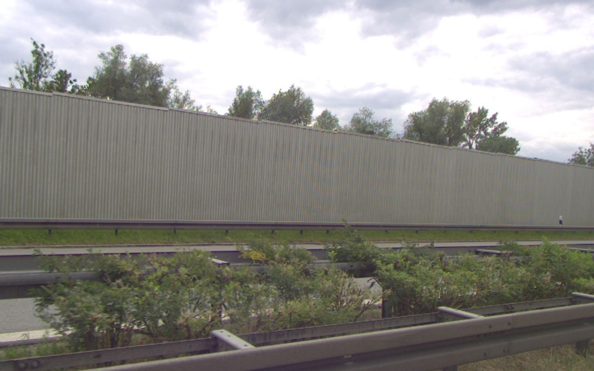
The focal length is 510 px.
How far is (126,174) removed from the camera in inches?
667

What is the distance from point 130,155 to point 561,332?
49.5ft

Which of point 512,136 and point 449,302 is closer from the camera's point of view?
point 449,302

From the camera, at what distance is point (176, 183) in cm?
1812

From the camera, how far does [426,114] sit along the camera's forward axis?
224 feet

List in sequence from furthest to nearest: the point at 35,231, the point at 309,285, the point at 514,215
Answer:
the point at 514,215 → the point at 35,231 → the point at 309,285

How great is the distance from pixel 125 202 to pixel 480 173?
2043 centimetres

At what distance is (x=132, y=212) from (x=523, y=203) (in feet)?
80.6

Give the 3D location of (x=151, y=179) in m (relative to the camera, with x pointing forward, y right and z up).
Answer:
(17.53, -5.16, 0.22)

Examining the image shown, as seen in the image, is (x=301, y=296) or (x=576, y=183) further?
(x=576, y=183)

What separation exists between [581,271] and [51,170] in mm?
14472

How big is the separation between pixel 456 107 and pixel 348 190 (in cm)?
4948

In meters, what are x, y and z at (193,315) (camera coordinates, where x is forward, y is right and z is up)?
(2.93, -0.62, -0.74)

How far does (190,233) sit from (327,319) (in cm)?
1331

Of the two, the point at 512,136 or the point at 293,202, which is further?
the point at 512,136

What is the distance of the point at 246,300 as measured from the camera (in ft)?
11.8

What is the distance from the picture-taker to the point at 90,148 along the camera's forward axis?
53.0 feet

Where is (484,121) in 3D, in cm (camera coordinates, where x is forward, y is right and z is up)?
(7497, 2552, 844)

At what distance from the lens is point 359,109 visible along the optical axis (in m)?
74.3

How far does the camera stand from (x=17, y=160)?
1476 centimetres

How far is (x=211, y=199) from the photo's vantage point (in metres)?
19.1

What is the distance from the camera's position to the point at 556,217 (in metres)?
34.9

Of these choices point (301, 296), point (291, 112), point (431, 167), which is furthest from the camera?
point (291, 112)
